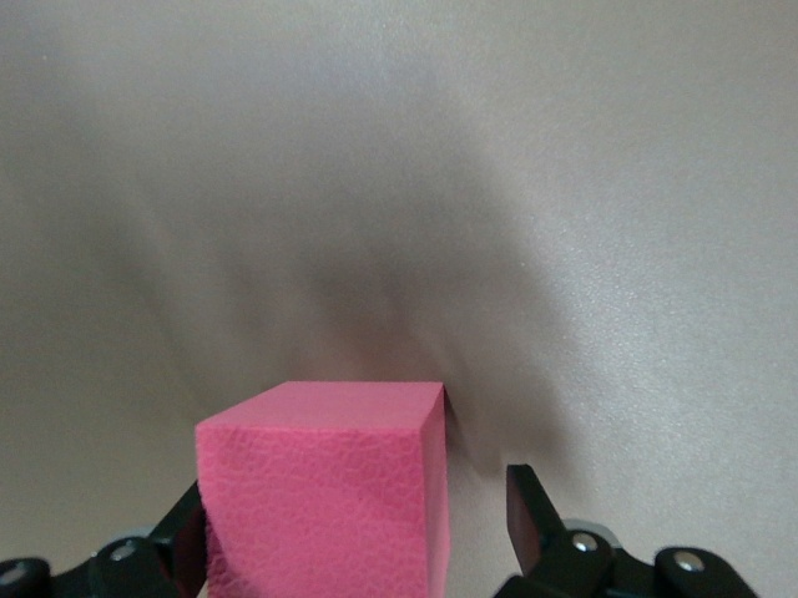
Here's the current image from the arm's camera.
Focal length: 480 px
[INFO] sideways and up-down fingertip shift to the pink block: 0.9 centimeters to the left / 2.3 centimeters up
